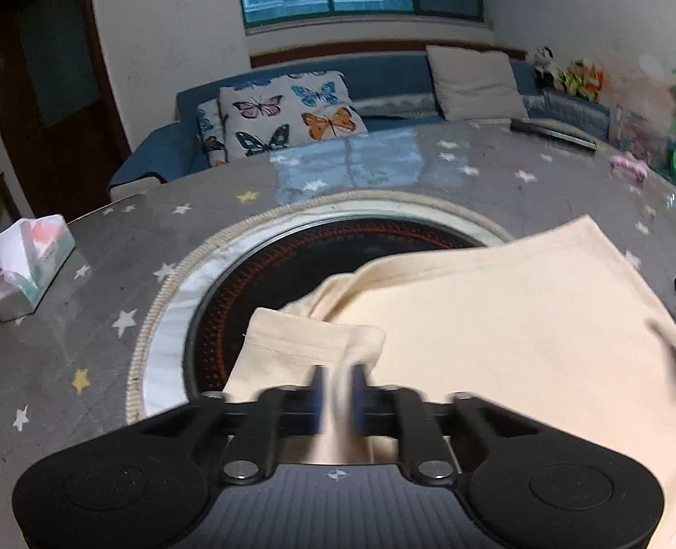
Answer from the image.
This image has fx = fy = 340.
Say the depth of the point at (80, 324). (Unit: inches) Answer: 8.7 inches
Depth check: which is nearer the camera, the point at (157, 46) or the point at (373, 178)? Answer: The point at (373, 178)
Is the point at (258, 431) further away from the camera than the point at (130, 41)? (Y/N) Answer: N
